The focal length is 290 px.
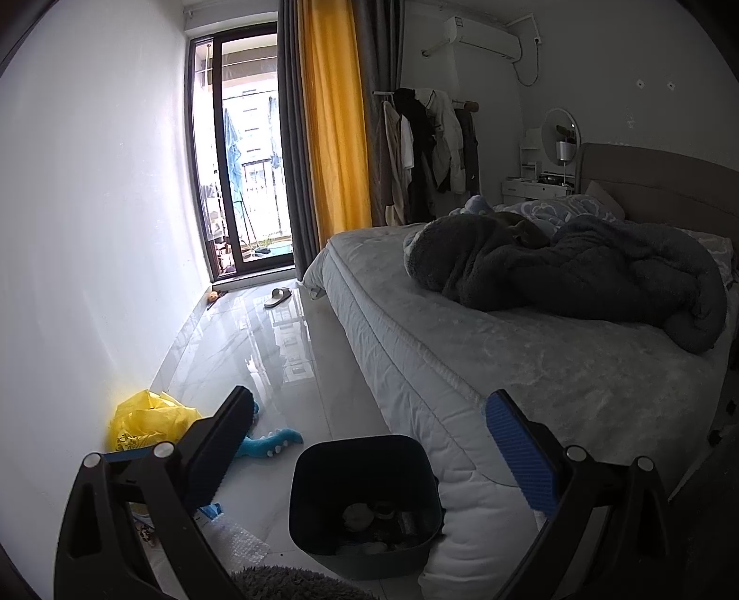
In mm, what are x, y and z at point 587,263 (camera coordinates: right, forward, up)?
(475, 503, 84)

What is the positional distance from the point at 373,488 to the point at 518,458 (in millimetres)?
554

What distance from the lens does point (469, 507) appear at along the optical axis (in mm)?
260

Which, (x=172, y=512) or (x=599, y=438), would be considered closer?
(x=172, y=512)

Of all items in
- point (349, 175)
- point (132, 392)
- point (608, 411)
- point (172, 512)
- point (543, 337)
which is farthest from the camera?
point (349, 175)

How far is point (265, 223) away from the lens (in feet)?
7.441

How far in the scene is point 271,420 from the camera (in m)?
0.873

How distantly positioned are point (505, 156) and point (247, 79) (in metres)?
2.383

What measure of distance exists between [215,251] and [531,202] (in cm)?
225.5

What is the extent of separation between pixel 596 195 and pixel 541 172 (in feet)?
3.154

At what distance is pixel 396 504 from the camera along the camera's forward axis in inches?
20.88

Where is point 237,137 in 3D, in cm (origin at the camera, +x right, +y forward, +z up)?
(-106.2, 190.8, 131.7)

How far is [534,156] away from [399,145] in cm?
145.4

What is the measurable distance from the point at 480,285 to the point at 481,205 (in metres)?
0.475

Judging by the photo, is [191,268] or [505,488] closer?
[505,488]

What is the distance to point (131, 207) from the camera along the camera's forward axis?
92.6 cm

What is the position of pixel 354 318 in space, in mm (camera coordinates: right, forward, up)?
(-41, 792, -50)

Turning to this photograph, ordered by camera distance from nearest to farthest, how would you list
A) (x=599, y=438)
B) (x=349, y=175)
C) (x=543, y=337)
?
(x=599, y=438) < (x=543, y=337) < (x=349, y=175)

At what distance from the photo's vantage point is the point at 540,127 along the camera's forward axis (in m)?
2.020

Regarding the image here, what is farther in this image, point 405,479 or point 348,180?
point 348,180

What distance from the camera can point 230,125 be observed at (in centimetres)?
184.6

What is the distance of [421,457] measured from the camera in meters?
0.426

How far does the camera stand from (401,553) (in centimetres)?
26.4
